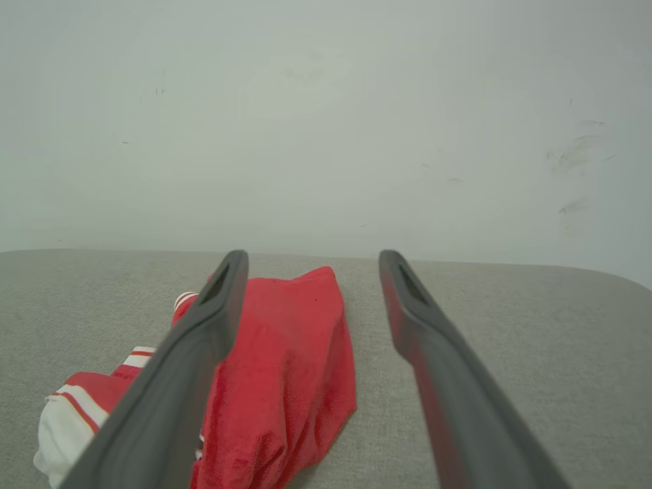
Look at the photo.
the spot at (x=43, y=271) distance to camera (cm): 48
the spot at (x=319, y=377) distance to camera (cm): 22
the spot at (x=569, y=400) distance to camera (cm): 26
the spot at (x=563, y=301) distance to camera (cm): 38
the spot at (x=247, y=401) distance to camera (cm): 19
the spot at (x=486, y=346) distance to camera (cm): 31
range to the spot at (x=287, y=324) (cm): 24
